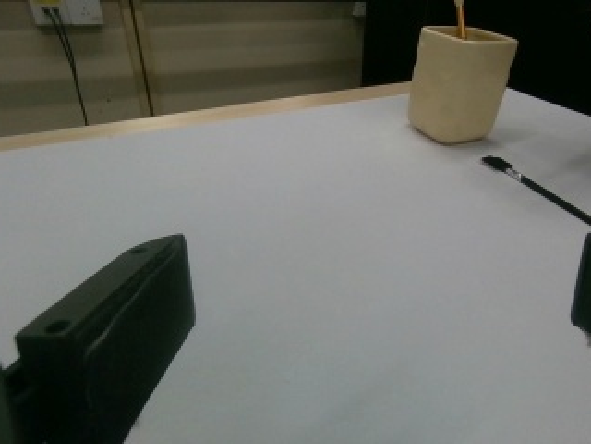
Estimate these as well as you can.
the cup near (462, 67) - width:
9.8 cm
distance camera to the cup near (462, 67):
40.2 cm
